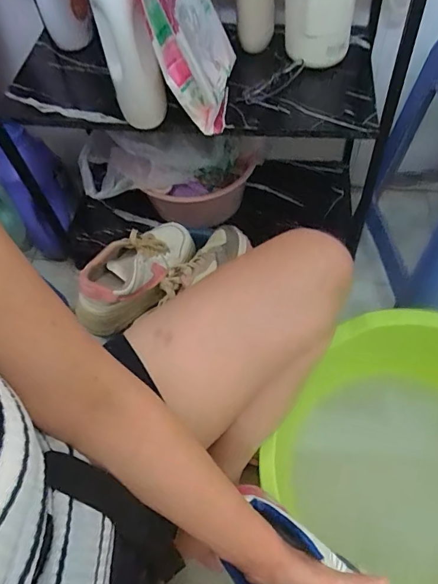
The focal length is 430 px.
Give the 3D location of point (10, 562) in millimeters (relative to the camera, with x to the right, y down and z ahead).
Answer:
(-126, 167, 260)

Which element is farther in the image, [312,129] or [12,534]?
[312,129]

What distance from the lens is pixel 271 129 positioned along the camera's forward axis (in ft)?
2.179

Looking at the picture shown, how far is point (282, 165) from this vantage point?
3.324 feet

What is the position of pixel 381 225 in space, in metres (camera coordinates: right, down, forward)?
(0.366, -0.145, 0.933)

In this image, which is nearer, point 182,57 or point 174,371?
point 174,371

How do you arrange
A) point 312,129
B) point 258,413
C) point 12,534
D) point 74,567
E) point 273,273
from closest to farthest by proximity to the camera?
point 12,534 → point 74,567 → point 273,273 → point 258,413 → point 312,129

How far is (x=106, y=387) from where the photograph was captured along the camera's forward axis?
1.142 feet

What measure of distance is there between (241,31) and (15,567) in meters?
0.783

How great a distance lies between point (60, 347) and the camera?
296 millimetres

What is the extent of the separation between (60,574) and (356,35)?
850 mm

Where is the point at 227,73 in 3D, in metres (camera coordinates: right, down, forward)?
(0.018, -0.314, 0.658)

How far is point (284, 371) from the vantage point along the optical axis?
0.483 m

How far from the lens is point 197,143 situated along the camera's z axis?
783mm

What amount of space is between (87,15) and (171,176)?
0.254 m

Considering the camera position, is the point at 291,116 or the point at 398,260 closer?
the point at 291,116

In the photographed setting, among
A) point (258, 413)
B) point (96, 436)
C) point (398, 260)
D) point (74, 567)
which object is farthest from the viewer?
point (398, 260)

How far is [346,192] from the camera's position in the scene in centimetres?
99.8

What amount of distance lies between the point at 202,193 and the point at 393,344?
474mm

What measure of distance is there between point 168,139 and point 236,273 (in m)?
0.431

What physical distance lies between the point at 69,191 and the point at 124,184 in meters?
0.163

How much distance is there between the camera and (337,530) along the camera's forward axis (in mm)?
587

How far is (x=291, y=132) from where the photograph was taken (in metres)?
0.656
